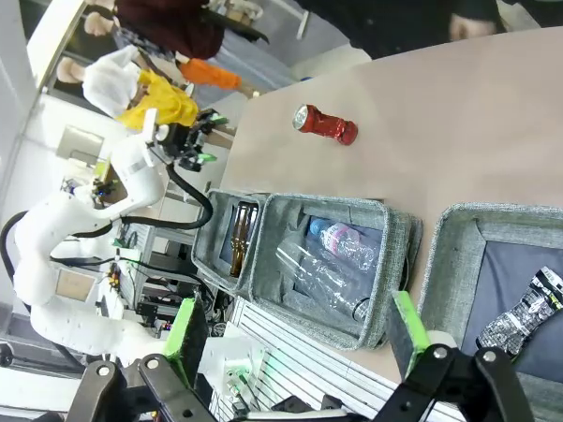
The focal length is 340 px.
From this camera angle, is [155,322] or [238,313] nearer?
[238,313]

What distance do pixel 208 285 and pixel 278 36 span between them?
247.2 centimetres

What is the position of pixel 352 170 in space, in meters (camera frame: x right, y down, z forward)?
(0.140, -0.079, 0.656)

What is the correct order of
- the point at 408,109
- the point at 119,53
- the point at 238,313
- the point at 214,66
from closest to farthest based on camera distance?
1. the point at 408,109
2. the point at 238,313
3. the point at 119,53
4. the point at 214,66

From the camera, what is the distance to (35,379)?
290.9cm

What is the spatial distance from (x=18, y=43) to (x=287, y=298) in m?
4.33

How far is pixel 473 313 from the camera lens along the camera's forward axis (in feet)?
1.29

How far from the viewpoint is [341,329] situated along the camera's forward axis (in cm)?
54.6

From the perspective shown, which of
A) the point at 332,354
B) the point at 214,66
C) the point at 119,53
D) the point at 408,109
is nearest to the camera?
the point at 408,109

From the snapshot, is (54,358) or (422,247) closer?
(422,247)

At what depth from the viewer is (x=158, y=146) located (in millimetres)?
755

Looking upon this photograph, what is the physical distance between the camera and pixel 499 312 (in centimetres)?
36.5

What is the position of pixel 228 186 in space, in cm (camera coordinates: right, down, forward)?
(-16.8, -7.7, 106.3)

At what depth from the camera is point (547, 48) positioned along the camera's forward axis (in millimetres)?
370

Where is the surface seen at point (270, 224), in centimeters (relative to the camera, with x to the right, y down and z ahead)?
(-2.2, 2.6, 67.3)

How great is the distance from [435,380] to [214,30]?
2.05 meters

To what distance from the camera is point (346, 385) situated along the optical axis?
27.14 inches

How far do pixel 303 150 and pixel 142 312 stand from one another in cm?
213.8

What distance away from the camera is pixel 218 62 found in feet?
6.59

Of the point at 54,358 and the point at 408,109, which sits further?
the point at 54,358

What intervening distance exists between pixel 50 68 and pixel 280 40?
4.10m

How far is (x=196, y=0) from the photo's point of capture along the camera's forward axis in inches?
63.81

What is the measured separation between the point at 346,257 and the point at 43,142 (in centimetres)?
560.8
